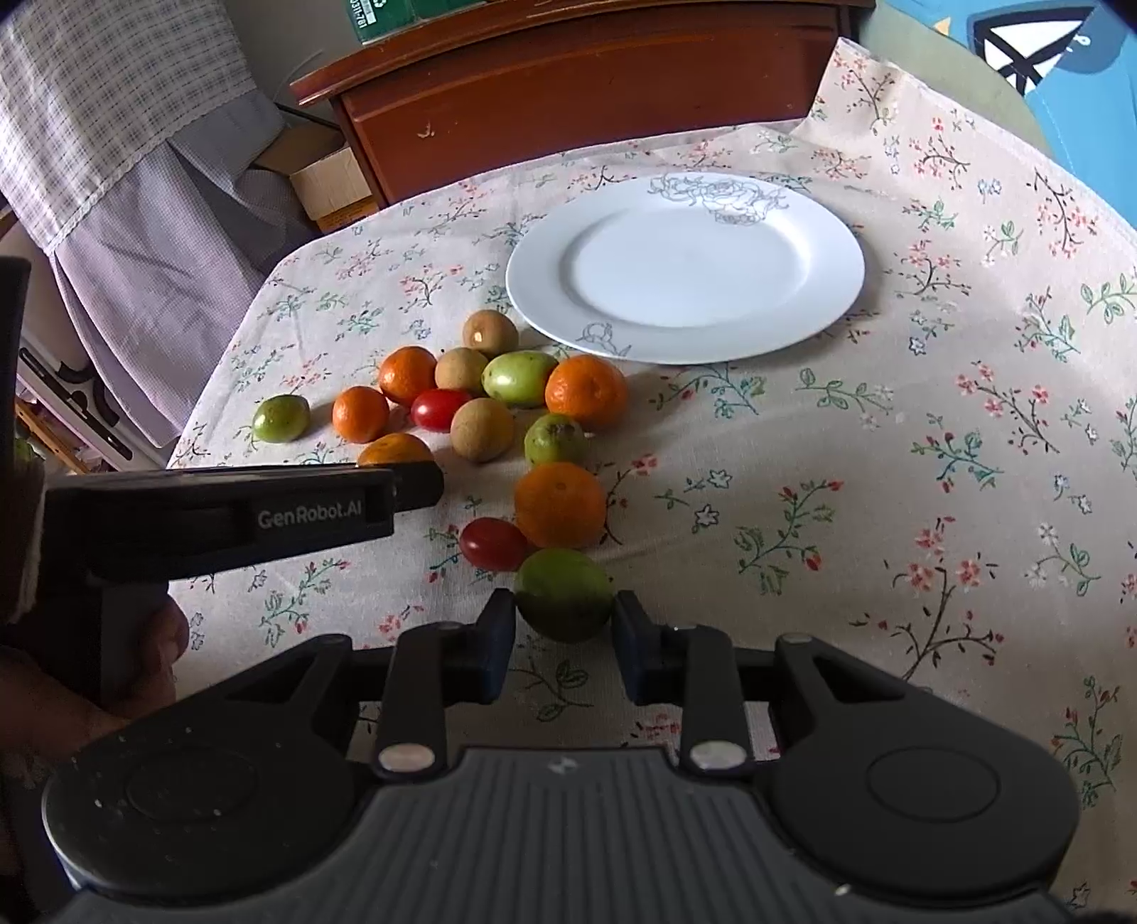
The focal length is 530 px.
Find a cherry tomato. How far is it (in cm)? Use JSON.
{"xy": [491, 544], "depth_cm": 18.6}
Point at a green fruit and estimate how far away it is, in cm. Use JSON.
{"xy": [562, 591], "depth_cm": 13.4}
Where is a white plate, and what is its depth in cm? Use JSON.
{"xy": [673, 267], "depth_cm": 27.5}
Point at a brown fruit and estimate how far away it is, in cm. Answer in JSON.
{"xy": [487, 332], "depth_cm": 25.0}
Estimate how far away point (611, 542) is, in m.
0.190
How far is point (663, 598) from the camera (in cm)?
17.2
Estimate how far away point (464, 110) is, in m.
0.356
